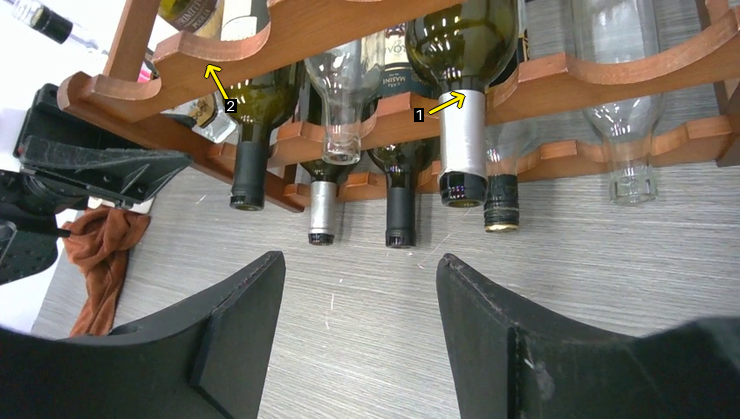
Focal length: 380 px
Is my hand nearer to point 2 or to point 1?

point 1

